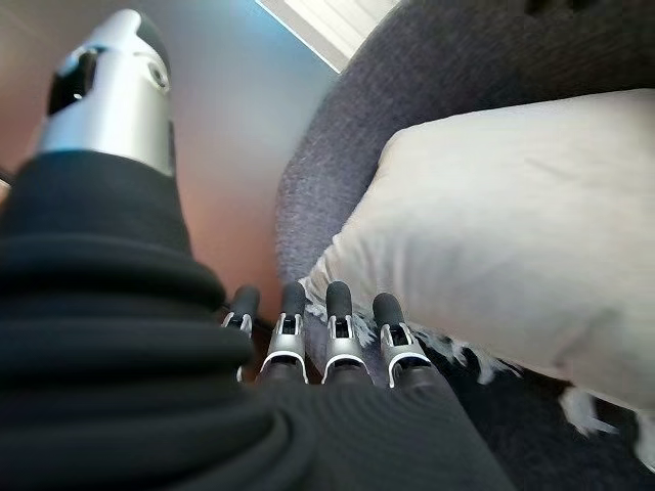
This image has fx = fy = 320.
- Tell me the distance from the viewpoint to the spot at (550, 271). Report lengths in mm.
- 285 millimetres.
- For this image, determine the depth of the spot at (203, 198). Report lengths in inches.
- 34.8 inches.
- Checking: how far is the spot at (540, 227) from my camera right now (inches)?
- 11.9 inches.
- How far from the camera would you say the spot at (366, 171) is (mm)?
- 631 millimetres.
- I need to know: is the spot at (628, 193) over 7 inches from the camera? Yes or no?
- Yes.
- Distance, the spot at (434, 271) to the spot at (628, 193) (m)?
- 0.175 metres.
